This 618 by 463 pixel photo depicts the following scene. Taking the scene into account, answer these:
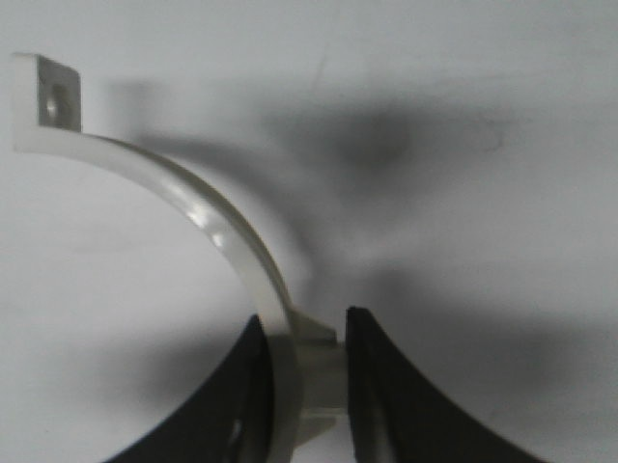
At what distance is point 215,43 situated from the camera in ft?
0.478

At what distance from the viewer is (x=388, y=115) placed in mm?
152

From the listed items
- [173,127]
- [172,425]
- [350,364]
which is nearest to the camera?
[172,425]

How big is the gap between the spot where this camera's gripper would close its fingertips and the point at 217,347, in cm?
5.0

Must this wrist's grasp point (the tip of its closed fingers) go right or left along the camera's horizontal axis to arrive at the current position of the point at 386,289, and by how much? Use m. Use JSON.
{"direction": "right", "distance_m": 0.024}

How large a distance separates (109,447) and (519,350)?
139 millimetres

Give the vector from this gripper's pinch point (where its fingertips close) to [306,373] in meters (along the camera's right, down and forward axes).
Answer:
(-0.003, 0.001, -0.013)

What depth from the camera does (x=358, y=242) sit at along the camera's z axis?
155 millimetres

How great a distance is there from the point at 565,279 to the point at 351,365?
9.9 cm

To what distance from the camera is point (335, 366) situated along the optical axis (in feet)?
0.341

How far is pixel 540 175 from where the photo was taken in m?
0.157

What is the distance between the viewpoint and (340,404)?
103 millimetres

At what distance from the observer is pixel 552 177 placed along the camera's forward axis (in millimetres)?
158

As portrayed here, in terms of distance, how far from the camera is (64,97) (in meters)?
0.110

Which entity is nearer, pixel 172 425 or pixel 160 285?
pixel 172 425

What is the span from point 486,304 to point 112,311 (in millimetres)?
122

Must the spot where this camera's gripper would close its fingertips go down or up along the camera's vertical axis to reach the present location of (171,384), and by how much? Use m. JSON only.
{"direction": "down", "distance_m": 0.021}

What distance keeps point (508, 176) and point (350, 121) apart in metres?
0.055

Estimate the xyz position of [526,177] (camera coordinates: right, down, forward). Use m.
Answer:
(0.072, -0.014, 0.157)

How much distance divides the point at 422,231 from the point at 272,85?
0.220ft

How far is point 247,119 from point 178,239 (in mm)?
44

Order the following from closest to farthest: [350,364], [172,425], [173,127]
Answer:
[172,425], [350,364], [173,127]

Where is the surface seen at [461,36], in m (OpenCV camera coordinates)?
(0.049, -0.058, 0.151)

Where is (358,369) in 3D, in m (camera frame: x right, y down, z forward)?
(0.010, 0.029, 0.092)

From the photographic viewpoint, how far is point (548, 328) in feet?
0.533

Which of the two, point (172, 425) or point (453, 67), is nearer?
point (172, 425)
